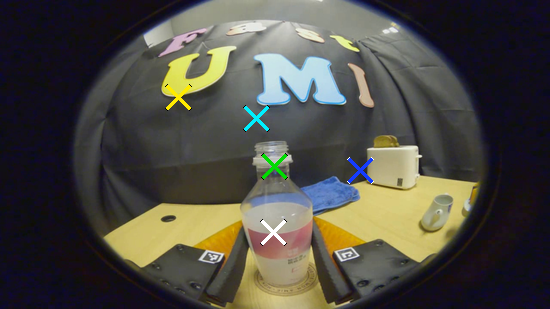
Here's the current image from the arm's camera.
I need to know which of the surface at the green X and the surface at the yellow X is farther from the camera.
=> surface at the yellow X
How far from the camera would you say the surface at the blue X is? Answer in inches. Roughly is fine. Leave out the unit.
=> 18
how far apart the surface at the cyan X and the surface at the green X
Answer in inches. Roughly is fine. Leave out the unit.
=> 13
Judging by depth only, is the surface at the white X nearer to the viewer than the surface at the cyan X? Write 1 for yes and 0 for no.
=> 1
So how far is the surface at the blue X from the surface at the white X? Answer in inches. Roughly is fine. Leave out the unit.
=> 19
